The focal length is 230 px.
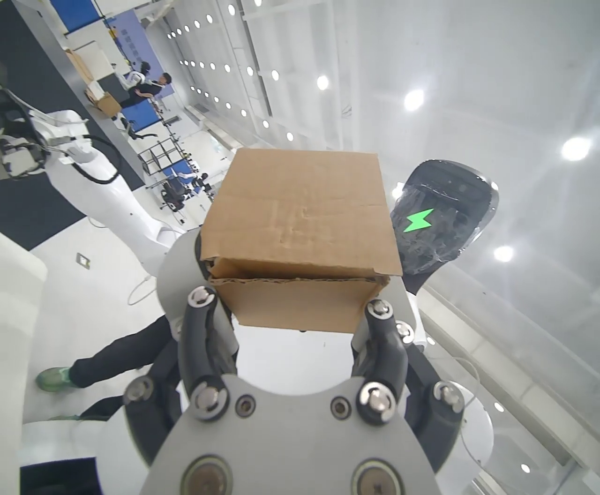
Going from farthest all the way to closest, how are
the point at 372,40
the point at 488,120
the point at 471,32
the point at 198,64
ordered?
the point at 198,64, the point at 372,40, the point at 488,120, the point at 471,32

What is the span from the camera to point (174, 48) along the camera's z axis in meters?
6.39

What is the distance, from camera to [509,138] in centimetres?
328.3

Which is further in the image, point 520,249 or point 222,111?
point 222,111

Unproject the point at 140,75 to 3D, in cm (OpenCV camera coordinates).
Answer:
(-300.4, -345.6, 414.8)

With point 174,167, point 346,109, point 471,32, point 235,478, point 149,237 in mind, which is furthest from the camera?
point 174,167

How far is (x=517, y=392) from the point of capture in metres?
4.06

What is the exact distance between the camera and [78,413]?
1.00 metres

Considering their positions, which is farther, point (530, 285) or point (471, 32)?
point (530, 285)

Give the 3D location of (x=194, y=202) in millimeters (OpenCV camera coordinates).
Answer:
(-2983, -1469, 6777)

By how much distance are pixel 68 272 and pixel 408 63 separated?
567.2 centimetres

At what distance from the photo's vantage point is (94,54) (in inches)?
65.83

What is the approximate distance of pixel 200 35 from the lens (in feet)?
20.85

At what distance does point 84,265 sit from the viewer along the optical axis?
1.73m

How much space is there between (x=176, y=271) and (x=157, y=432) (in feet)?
0.18

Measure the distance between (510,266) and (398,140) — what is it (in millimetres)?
3353

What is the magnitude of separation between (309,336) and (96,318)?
191.2 centimetres

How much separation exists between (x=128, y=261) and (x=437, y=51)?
218.37 inches

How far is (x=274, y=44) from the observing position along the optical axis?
535.3 centimetres

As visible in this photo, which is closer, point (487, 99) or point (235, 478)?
point (235, 478)

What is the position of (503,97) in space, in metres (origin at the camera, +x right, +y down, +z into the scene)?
(3.214, -2.326, 3.088)

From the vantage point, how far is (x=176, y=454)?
0.05 m

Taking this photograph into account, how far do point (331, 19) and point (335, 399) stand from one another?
20.220 ft
